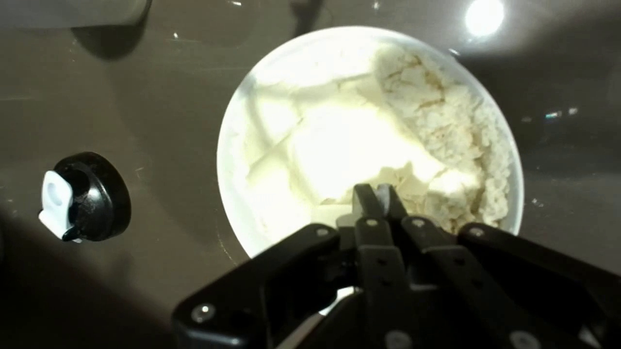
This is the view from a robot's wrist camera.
From the camera's point of view, is the scoop at 383,198 or the surface at 79,102 farther away?

surface at 79,102

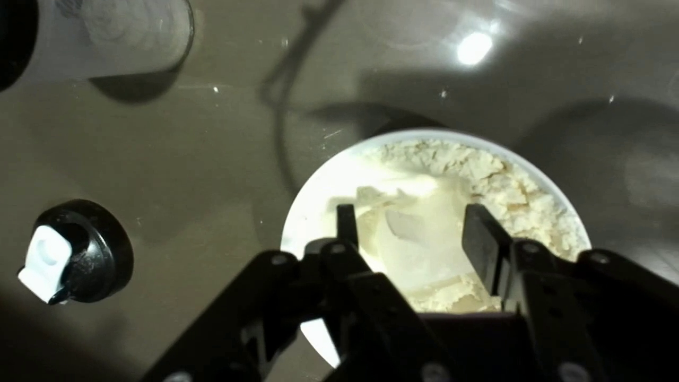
From the camera's point of view, is the surface at 205,295 or the pale translucent scoop at 419,249 farther away?

surface at 205,295

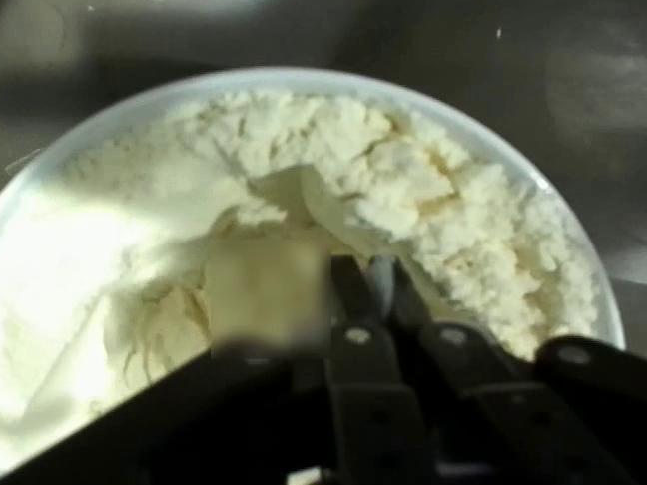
From the camera's point of view, is the scoop at 381,286 or the surface at 639,300 farther away?

surface at 639,300

